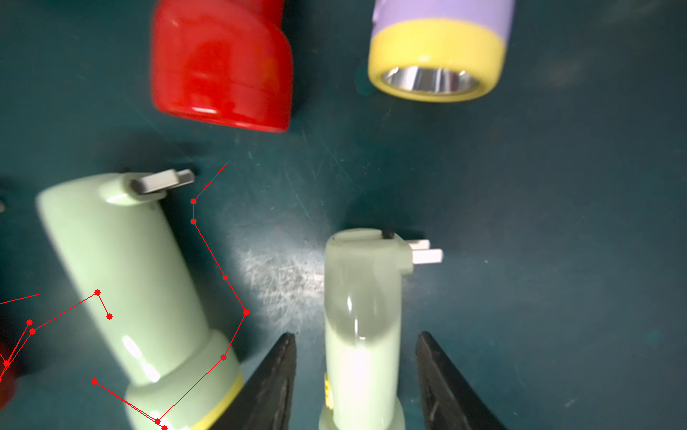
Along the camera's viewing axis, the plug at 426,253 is 121 mm out.
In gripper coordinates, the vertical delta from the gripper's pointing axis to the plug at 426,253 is 16 mm up.
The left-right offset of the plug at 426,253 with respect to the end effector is 37 mm right.
